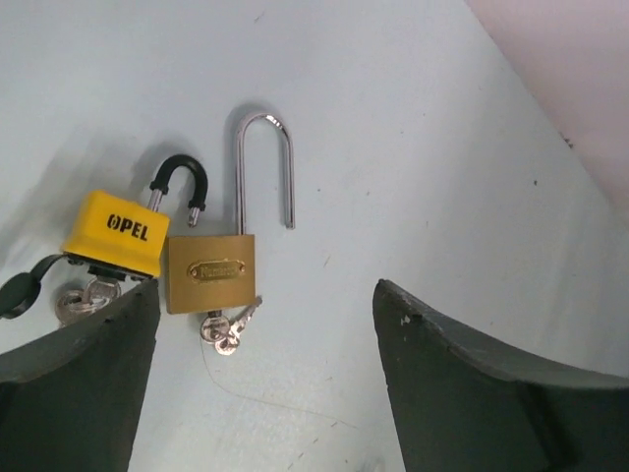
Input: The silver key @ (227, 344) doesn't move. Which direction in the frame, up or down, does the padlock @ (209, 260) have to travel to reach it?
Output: Down
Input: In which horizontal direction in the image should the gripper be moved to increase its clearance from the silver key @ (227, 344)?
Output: Right
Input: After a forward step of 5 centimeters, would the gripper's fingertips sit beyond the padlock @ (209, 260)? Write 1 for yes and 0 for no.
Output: 0
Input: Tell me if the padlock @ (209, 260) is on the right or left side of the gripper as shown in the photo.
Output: Left
